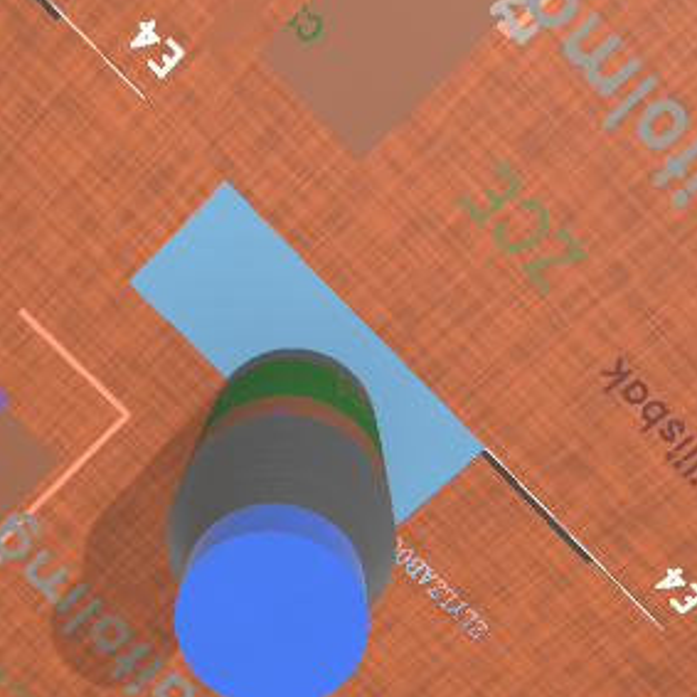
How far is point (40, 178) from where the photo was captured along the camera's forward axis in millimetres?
259

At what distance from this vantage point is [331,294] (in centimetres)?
26.6

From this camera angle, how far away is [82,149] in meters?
0.258

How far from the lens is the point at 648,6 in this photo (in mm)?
256

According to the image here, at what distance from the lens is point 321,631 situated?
160 millimetres

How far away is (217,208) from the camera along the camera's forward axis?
261mm

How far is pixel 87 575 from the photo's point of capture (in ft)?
0.913

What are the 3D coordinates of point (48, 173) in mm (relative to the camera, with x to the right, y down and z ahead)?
(-74, -43, 259)

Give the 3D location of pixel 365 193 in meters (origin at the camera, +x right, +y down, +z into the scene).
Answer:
(0.003, -0.037, 0.262)

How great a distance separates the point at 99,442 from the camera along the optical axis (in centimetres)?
27.1
